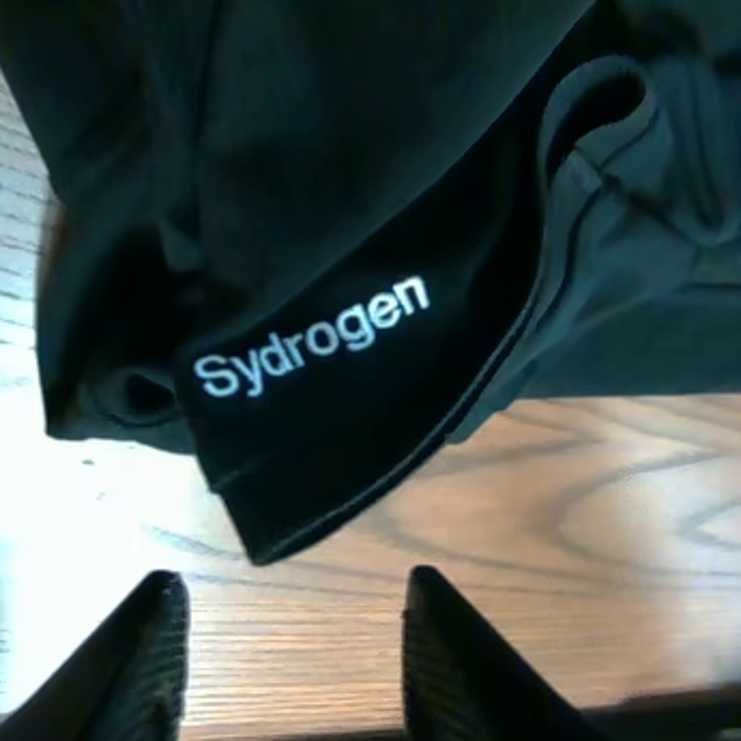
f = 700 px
The off-center distance of the garment at (452, 192) from the gripper centerline is 3.8 cm to the right.
Aligning the claw with the white logo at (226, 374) in the gripper's frame takes 0.9 cm to the left and 0.8 cm up.
For pointing at the garment at (452, 192), the required shift in the wrist image is up.
